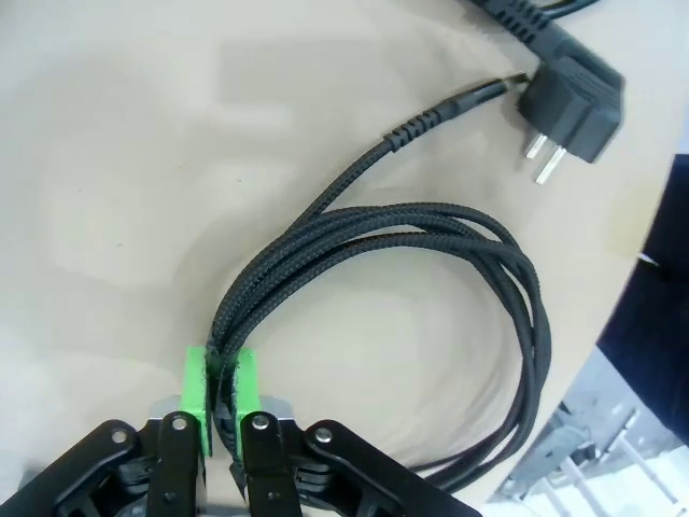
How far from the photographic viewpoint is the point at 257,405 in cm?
10.7

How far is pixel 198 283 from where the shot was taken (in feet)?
0.45

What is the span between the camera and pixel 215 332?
12.7cm

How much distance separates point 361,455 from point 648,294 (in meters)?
0.49

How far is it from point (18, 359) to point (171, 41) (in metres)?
0.16

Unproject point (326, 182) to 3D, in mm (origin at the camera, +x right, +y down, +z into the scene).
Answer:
(-6, -28, 130)

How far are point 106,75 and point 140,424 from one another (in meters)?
0.15

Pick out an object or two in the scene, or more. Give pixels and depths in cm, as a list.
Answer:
- black plug [571, 102]: 10.2 cm

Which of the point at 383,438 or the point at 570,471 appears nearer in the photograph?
the point at 383,438

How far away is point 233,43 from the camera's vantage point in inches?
4.15

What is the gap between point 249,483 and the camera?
7.7cm

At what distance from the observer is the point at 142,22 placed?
96mm

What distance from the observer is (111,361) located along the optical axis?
0.14 metres

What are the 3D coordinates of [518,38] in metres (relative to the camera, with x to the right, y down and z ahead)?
(0.055, -0.072, 0.101)

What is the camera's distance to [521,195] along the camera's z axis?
0.14 metres

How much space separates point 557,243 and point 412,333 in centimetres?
7.6

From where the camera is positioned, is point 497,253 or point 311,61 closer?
point 311,61

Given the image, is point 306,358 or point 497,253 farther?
point 306,358
